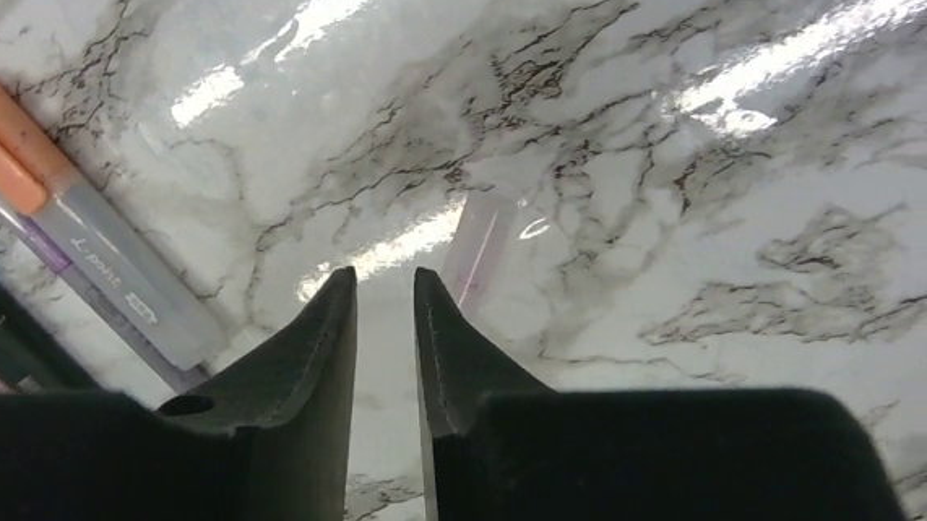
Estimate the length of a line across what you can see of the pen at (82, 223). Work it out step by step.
Physical size ≈ 2.2 cm
Edge pixels: (58, 246), (106, 202)
Size in the image = √((106 - 58)² + (246 - 202)²) = 65 px
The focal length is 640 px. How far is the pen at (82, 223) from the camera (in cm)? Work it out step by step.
Depth = focal length · physical size / size in the image = 640 · 2.2 / 65 = 21.7 cm
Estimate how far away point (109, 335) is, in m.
0.242
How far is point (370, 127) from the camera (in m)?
0.187
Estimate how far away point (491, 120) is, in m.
0.179
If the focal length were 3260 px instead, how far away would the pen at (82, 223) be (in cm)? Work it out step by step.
Depth = focal length · physical size / size in the image = 3260 · 2.2 / 65 = 110.3 cm
